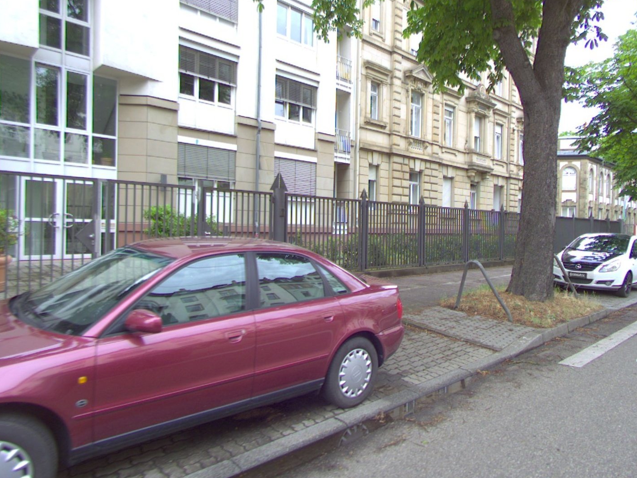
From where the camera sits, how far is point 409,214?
12.6 m

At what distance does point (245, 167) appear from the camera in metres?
15.7

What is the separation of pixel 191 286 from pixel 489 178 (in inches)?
1049

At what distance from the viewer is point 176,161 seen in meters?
14.0

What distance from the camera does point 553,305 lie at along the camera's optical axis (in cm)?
773

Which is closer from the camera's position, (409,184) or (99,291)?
(99,291)

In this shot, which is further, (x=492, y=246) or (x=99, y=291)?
(x=492, y=246)

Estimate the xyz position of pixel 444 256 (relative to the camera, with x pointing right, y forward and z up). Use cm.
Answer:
(398, 1410, -53)

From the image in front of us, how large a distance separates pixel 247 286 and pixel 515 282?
573cm

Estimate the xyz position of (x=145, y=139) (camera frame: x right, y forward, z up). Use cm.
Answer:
(-515, 1336, 287)

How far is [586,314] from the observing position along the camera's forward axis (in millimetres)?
7580

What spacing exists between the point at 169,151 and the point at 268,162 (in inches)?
148

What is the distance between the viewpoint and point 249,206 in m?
15.9

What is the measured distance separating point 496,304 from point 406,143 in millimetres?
15331

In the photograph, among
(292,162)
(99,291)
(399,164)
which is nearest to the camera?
(99,291)

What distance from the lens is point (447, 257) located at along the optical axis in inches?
551

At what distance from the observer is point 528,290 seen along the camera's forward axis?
813 cm

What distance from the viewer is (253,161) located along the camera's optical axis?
15.9m

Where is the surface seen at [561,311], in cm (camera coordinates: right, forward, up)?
(407, 746, -117)

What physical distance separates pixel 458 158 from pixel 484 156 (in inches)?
95.5

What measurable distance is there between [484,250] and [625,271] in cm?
558

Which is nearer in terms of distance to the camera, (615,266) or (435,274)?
(615,266)

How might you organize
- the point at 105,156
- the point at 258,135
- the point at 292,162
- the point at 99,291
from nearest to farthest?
the point at 99,291, the point at 105,156, the point at 258,135, the point at 292,162
